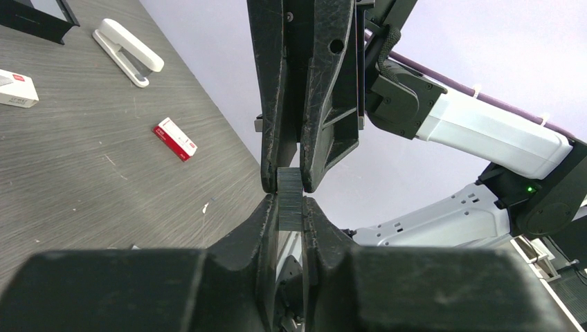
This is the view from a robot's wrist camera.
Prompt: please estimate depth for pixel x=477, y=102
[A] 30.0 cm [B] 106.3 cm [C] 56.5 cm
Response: A

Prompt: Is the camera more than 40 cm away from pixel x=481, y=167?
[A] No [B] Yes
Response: B

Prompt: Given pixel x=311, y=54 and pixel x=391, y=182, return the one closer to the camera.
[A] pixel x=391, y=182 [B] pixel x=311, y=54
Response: B

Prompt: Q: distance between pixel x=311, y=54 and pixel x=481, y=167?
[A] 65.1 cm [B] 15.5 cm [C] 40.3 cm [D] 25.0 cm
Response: A

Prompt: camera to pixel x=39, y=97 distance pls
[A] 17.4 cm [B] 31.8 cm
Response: B

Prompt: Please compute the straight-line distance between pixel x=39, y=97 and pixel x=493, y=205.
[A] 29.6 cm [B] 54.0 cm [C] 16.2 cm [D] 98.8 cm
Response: B

